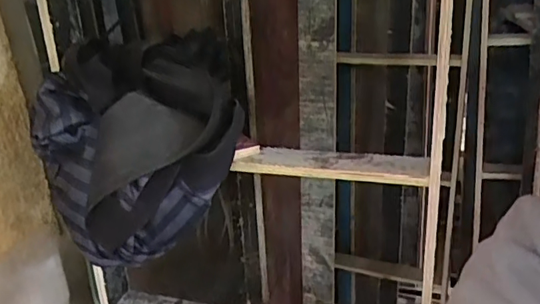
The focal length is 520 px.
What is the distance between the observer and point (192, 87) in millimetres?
665

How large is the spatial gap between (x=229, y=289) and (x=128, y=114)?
80.8 centimetres

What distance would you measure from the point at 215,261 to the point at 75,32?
0.76 meters

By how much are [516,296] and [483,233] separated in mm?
1188

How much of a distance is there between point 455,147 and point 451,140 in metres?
0.04

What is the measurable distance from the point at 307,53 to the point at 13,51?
0.45m

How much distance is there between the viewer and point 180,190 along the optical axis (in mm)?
667

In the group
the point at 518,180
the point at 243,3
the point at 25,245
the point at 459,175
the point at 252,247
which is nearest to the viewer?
the point at 243,3

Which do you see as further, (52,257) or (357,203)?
(357,203)

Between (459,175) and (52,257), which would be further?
(459,175)

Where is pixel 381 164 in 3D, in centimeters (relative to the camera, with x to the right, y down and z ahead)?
(14.3, 1.6, 66.6)

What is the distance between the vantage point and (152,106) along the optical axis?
2.256ft

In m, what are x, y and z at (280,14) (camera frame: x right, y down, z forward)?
(0.017, -0.217, 0.816)

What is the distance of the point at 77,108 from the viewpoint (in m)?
0.69

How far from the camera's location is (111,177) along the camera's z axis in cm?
63.5

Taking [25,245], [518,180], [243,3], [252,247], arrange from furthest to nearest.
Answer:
1. [518,180]
2. [252,247]
3. [25,245]
4. [243,3]

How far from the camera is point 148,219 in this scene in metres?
0.68

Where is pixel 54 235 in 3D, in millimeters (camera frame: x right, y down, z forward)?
(-365, 140, 879)

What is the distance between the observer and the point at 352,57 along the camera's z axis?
134.1 centimetres

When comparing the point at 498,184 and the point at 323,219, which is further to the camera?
the point at 498,184

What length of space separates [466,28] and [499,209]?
19.60 inches

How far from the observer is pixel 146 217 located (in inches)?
26.60

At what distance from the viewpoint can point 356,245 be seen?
1663 mm
